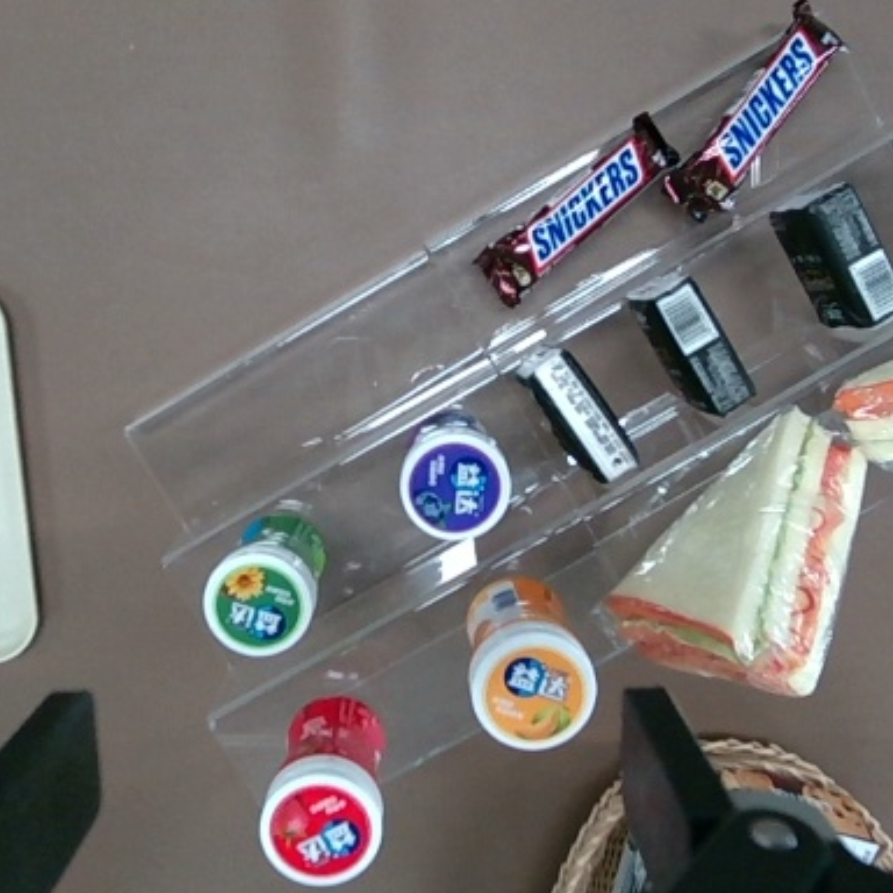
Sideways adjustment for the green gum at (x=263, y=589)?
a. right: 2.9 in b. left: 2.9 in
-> b. left: 2.9 in
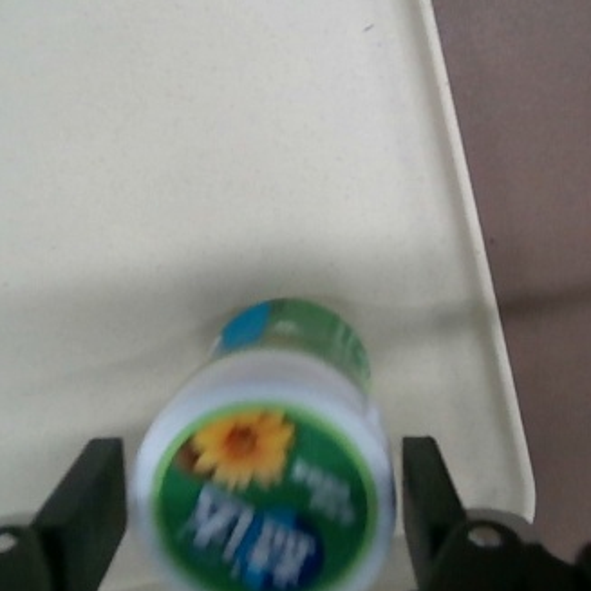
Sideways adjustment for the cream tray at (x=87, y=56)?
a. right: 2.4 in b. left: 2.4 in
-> b. left: 2.4 in
